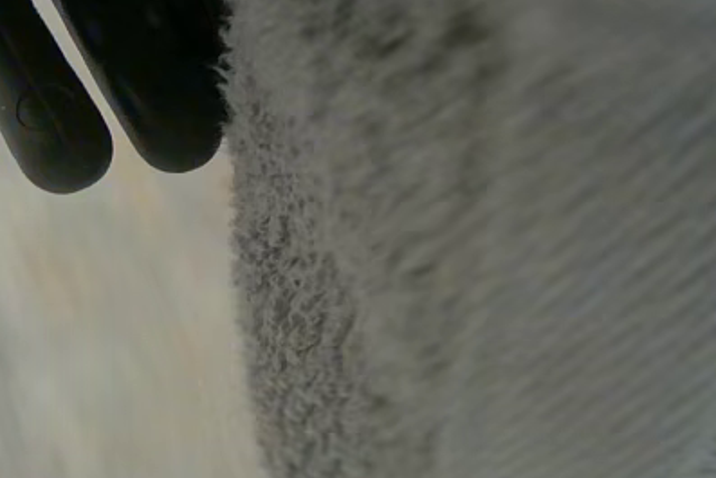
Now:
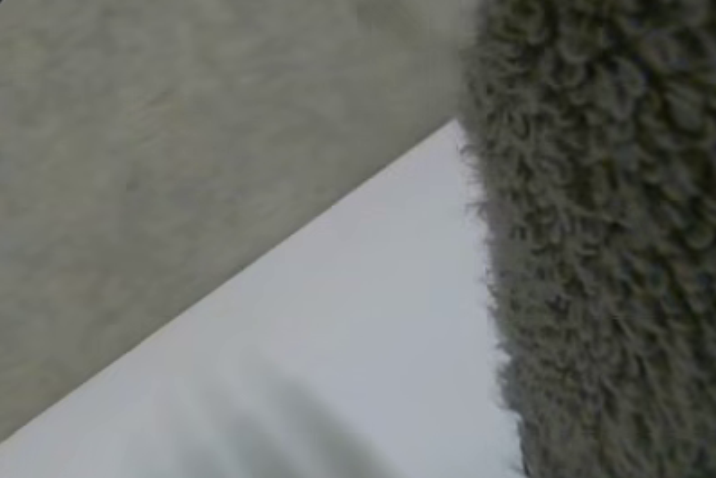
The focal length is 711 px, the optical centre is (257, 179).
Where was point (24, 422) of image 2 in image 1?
out of view
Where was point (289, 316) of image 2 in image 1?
out of view
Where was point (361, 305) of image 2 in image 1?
out of view
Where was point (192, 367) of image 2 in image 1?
out of view
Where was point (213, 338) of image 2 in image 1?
out of view
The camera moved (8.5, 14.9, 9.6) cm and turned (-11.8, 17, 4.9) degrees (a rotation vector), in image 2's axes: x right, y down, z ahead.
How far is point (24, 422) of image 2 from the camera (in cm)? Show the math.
Same point in image 1: out of view, so can't triangulate
Depth ≈ 50.3 cm
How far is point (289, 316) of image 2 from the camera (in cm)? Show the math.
Same point in image 1: out of view, so can't triangulate
Depth ≈ 46.7 cm
